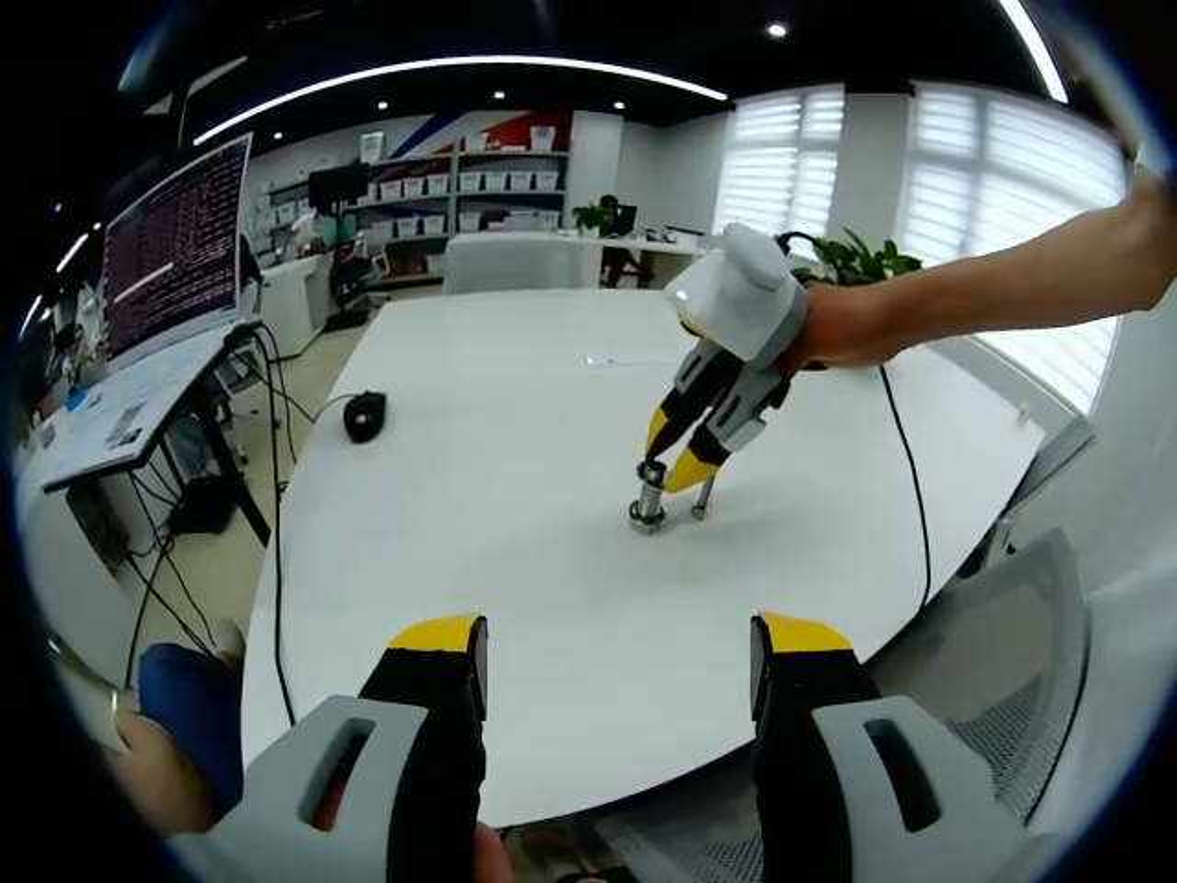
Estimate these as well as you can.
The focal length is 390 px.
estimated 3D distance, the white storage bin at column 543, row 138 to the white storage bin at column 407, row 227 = 77 inches
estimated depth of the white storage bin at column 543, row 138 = 141 inches
